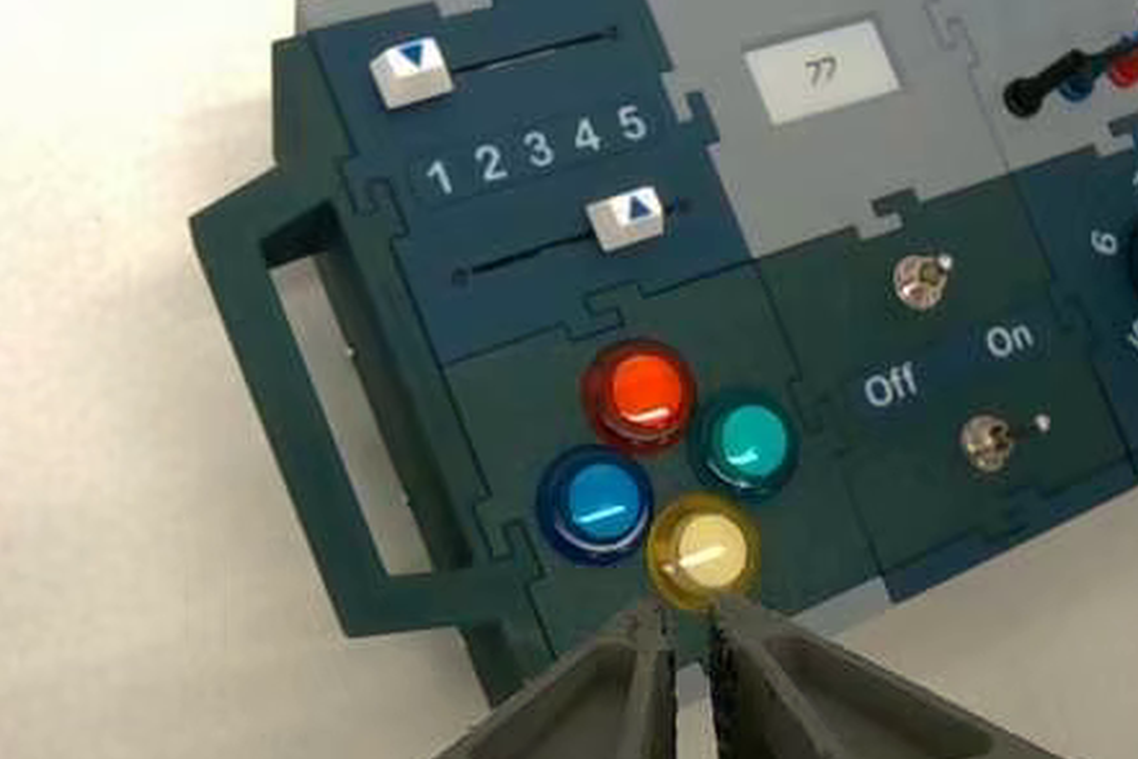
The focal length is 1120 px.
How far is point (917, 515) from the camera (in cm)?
33.7
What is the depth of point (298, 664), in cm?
35.6
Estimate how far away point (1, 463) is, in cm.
33.9
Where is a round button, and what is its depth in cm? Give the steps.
Location: (646, 393)
Edges: (584, 397), (695, 397)
Span in pixels = 695 − 584 = 111 px
Actual span ≈ 3.1 cm
Depth = focal length × actual span / span in pixels = 1120 × 3.1 / 111 = 31.3 cm
